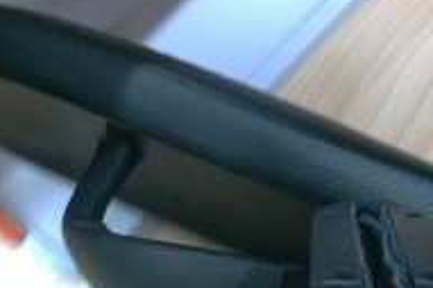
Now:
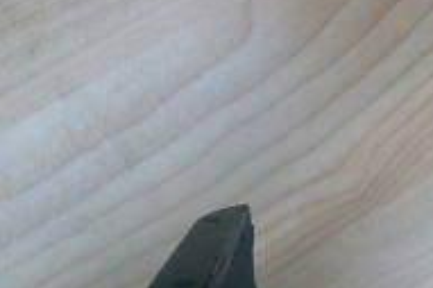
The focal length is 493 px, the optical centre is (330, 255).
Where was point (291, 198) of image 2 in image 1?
out of view
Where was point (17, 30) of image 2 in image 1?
out of view
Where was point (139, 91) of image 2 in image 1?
out of view
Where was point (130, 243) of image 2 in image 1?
out of view
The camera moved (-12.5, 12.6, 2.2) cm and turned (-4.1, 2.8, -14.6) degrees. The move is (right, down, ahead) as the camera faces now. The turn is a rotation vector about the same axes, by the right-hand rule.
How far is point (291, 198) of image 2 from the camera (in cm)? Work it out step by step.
Same point in image 1: out of view, so can't triangulate
Estimated depth ~ 16.1 cm
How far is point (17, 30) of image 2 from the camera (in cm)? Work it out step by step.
Same point in image 1: out of view, so can't triangulate
Estimated depth ~ 15.4 cm
